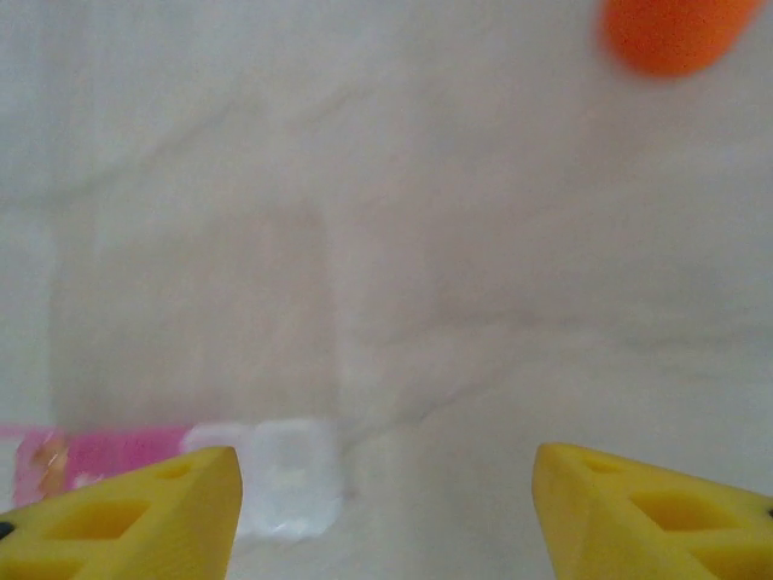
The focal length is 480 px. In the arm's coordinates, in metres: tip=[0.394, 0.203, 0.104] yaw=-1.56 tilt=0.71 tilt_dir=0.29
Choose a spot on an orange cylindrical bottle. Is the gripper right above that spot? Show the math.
Orange cylindrical bottle: pixel (664, 36)
Going straight down, the gripper lands at: (443, 435)
Gap right in the image ≈ 0.084 m
Gap up in the image ≈ 0.135 m
Image right, in the arm's axes = (cos(yaw), sin(yaw)) = (cos(-1.56), sin(-1.56)) = (0.011, -1.000)
Image up, in the arm's axes = (-sin(yaw), cos(yaw)) = (1.000, 0.011)
Move = gap right × image right + gap up × image up = 0.084 × (0.011, -1.000) + 0.135 × (1.000, 0.011) = (0.136, -0.083) m
New position = tip + move = (0.394, 0.203) + (0.136, -0.083) = (0.530, 0.120) m
Distance to move = √(0.136² + (-0.083)²) = 0.159 m
Lined up (within 0.02 m)? 0.159 ≥ 0.02, so no
